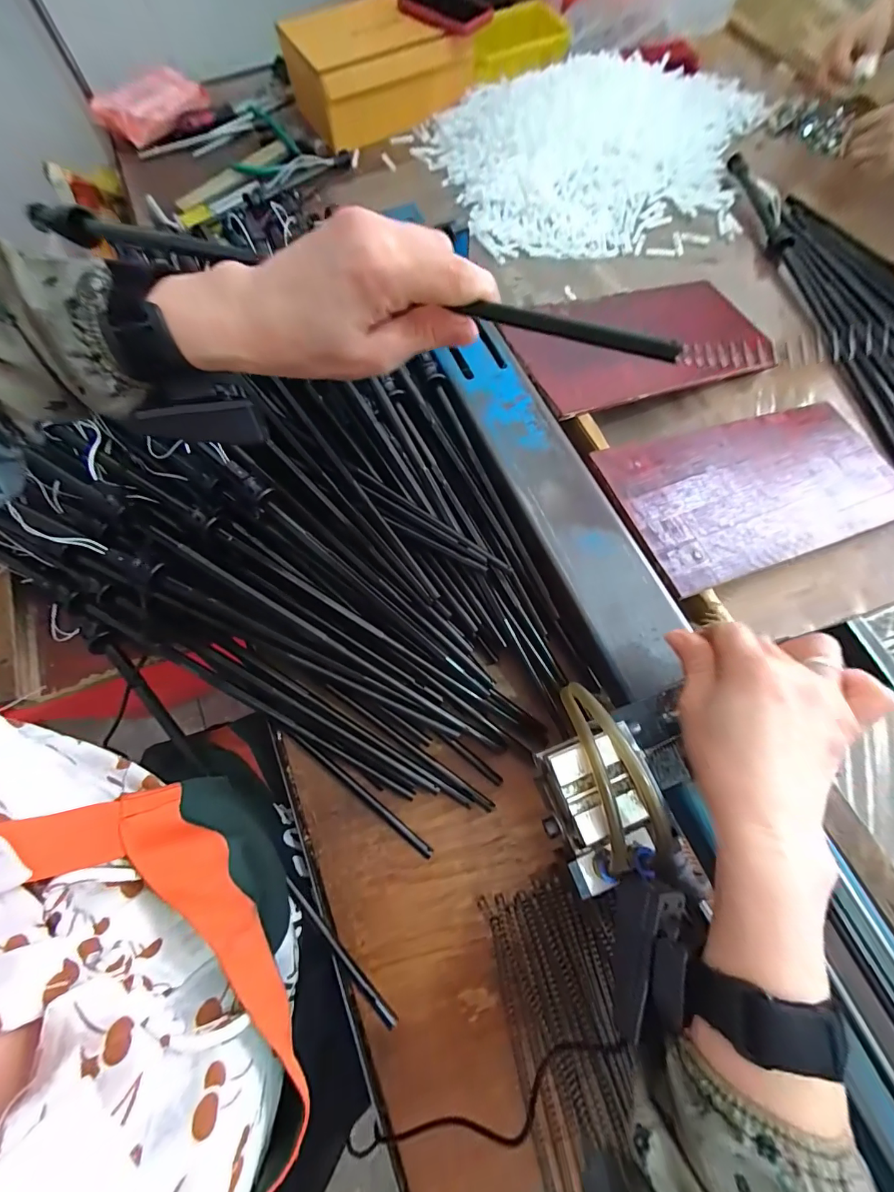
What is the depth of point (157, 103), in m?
0.751
